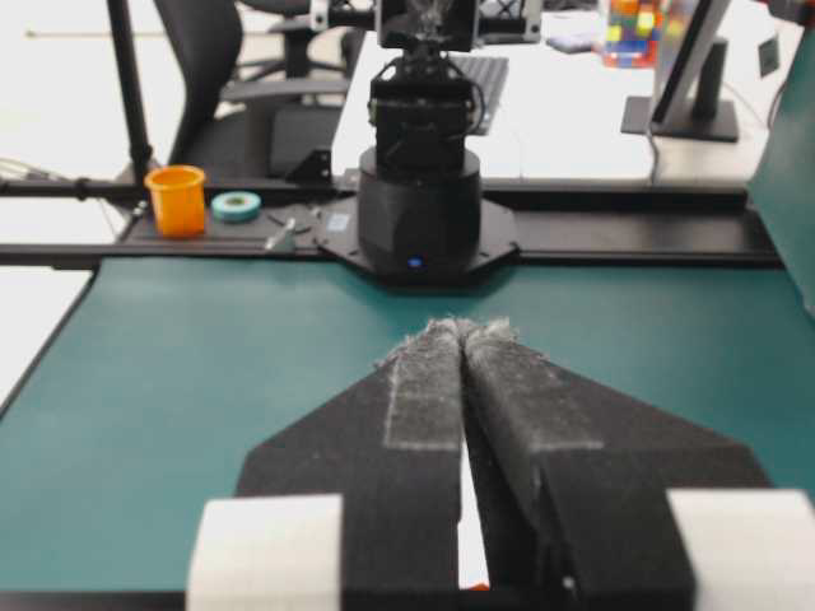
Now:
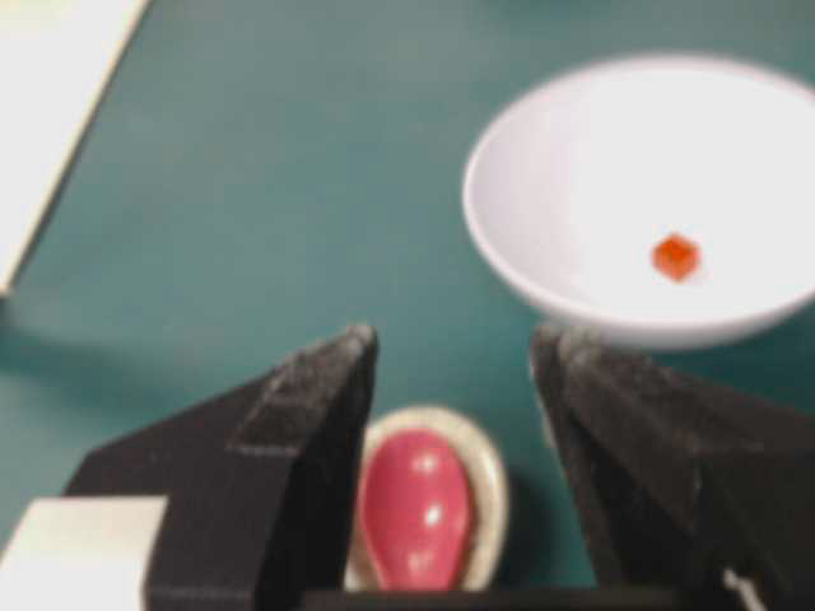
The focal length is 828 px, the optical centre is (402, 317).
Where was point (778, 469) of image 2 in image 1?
on the gripper
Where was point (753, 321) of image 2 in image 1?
out of view
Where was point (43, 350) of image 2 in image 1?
out of view
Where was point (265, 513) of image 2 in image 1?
on the gripper
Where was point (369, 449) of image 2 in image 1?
out of view
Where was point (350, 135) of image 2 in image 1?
[233, 455]
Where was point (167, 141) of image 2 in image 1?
[68, 439]
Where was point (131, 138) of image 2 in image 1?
[35, 431]
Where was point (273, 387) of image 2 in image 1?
on the gripper
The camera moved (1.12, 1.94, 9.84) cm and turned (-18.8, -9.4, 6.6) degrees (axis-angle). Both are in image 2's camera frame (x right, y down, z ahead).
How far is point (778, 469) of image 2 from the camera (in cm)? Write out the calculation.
Same point in image 1: it moves with the camera, so can't triangulate
Depth ≈ 8.2 cm
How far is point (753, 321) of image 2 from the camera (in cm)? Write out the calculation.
Same point in image 1: out of view, so can't triangulate
Depth ≈ 27.8 cm
